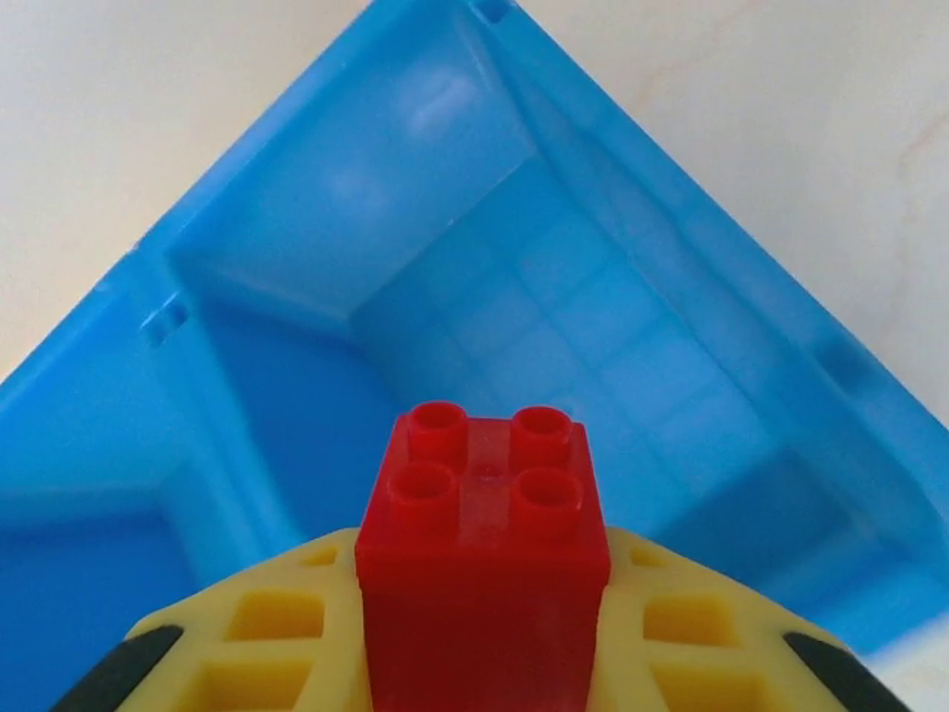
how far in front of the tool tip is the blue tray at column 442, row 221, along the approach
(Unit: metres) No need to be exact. 0.21m.
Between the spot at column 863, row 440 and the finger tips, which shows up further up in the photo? The spot at column 863, row 440.
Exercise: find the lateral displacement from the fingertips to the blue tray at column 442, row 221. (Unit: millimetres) 17mm to the left.
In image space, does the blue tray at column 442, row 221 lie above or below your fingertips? Above.
